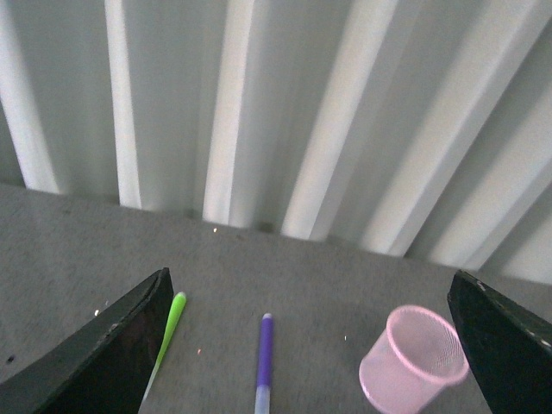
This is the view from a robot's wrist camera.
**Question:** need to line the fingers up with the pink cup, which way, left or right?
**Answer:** With the gripper as reference, the pink cup sits to the right.

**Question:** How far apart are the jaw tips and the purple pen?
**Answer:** The purple pen lies roughly 0.369 m from the fingertips.

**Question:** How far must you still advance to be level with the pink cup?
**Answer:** Looking down the gripper's axis, the fingertips are behind the pink cup by 0.132 m.

